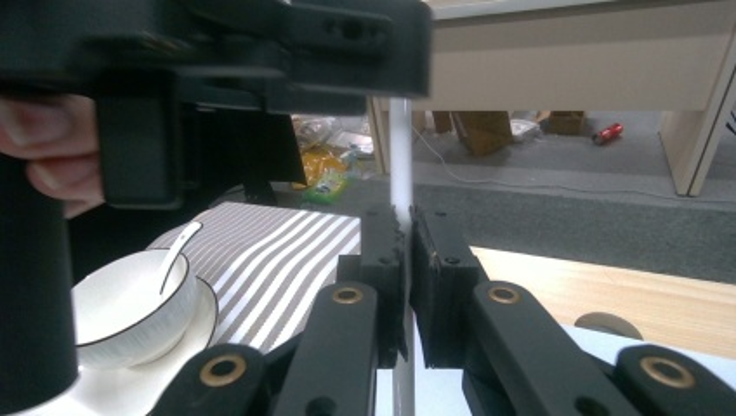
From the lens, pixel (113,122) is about 9.8 centimetres away.
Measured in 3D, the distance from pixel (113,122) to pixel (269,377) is 8.1 centimetres.
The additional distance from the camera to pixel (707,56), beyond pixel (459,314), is 105.8 centimetres.
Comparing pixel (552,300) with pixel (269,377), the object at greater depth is pixel (552,300).
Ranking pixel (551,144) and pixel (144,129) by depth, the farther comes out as pixel (551,144).
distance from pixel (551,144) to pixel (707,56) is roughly 73.6 centimetres
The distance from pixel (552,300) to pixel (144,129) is 35.1 centimetres.
